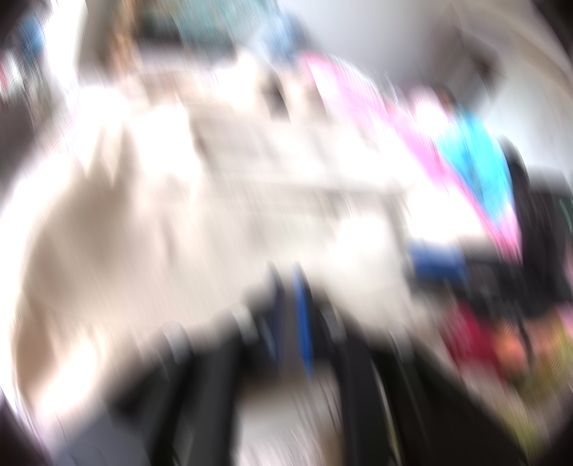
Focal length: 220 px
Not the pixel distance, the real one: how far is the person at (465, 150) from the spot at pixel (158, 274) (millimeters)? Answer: I get 816 millimeters.
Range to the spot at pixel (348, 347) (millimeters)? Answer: 65 millimeters.
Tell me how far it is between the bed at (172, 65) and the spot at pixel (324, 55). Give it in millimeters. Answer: Just about 1968 millimeters.
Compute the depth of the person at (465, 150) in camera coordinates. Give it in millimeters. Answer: 511 millimeters from the camera.
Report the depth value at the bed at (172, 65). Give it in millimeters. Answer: 345 millimeters from the camera.
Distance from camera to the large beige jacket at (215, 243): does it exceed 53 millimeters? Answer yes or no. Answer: Yes
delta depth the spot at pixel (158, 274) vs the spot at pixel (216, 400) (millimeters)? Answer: Around 54 millimeters, I think.
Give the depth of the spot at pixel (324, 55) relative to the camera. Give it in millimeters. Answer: It's about 1654 millimeters away.
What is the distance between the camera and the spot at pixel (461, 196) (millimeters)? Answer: Somewhere near 354 millimeters.
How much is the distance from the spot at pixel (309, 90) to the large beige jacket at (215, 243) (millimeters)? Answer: That's roughly 315 millimeters.
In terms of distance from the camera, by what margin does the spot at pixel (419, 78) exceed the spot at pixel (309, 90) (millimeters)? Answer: The gap is 1367 millimeters.
